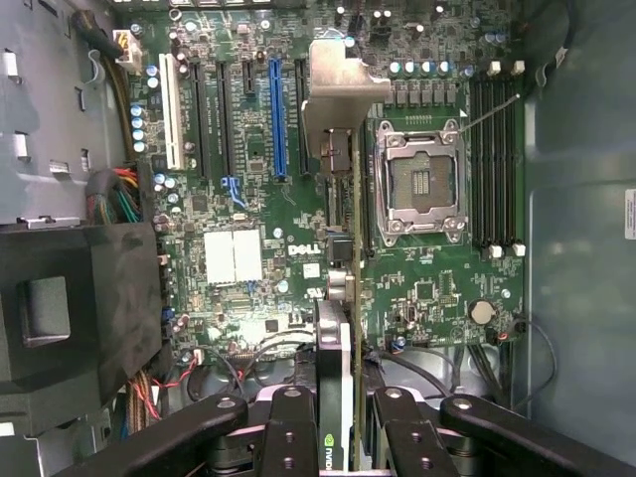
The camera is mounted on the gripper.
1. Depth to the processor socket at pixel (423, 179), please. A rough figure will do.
about 13 inches
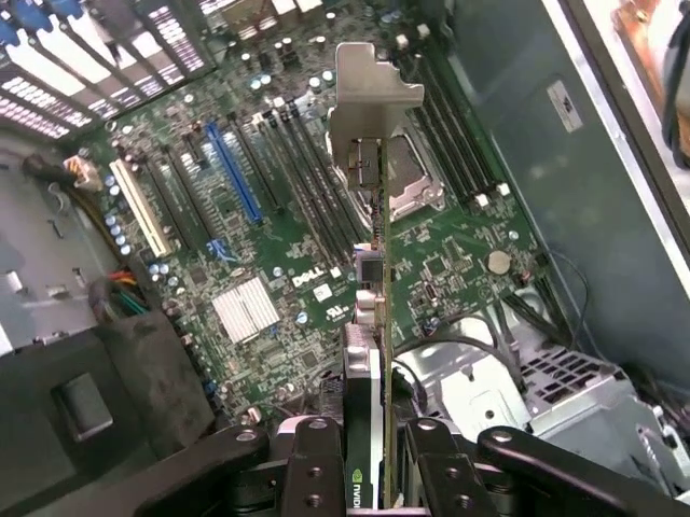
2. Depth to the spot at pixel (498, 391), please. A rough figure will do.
about 11 inches
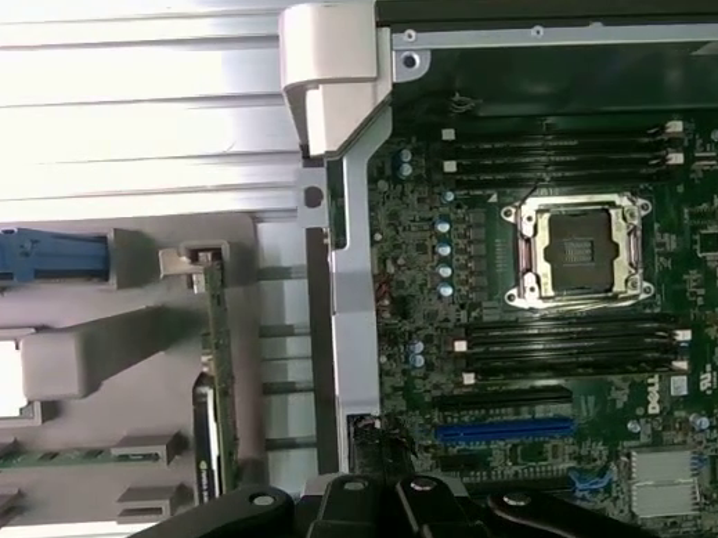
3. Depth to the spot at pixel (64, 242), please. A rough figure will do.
about 11 inches
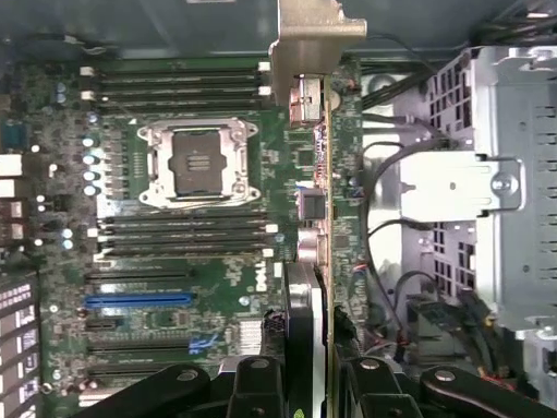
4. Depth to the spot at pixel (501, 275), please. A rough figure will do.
about 12 inches
